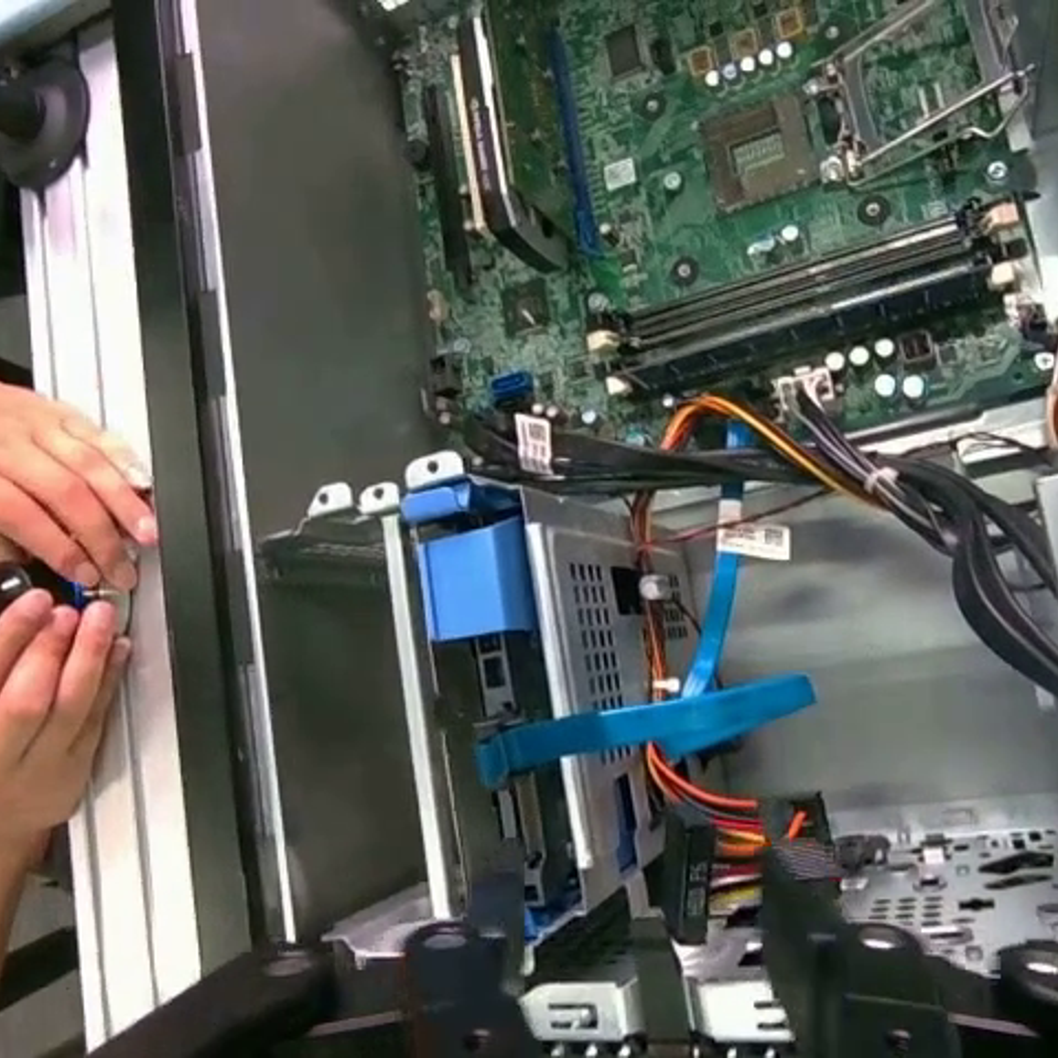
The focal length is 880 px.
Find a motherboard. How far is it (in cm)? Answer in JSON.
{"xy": [750, 199], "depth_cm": 34.9}
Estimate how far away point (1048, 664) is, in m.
0.200
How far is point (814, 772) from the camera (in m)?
0.343
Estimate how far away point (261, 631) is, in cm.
23.8
